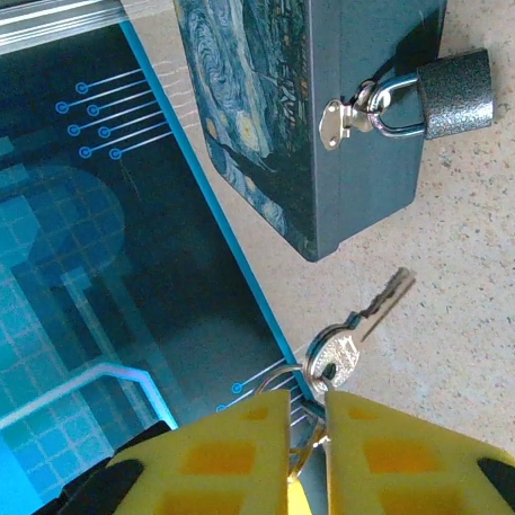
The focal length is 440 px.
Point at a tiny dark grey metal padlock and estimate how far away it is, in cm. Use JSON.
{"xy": [453, 83], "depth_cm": 17.7}
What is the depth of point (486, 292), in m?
0.247
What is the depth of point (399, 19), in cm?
17.5
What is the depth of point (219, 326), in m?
0.744
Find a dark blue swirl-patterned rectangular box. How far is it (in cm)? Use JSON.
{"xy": [281, 44], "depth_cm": 16.9}
